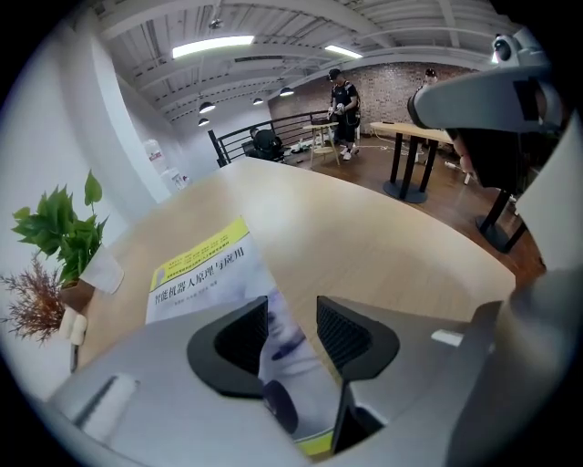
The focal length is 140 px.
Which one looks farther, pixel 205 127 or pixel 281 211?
pixel 205 127

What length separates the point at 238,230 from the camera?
0.649 ft

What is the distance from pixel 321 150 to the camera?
2.315 meters

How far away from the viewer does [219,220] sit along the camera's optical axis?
25.0 cm

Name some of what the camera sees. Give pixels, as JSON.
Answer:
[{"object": "black railing", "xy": [240, 136]}, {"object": "brick wall", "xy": [392, 82]}]

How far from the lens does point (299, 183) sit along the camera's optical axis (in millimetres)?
289

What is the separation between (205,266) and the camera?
158 millimetres

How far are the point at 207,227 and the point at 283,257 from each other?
17.9cm

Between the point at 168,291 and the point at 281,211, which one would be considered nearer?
the point at 168,291

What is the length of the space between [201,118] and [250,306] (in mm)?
6145

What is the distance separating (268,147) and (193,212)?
2.599m

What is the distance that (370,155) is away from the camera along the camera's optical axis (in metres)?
2.425

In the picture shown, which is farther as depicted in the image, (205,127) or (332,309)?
(205,127)

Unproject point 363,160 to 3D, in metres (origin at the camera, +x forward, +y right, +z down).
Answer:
(2.293, 1.411, -1.376)

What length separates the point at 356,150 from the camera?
2507 mm

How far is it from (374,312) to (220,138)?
3.812m

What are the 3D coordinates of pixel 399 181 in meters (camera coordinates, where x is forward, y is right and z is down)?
(1.516, 1.472, -0.669)

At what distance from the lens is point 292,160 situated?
294.5 cm
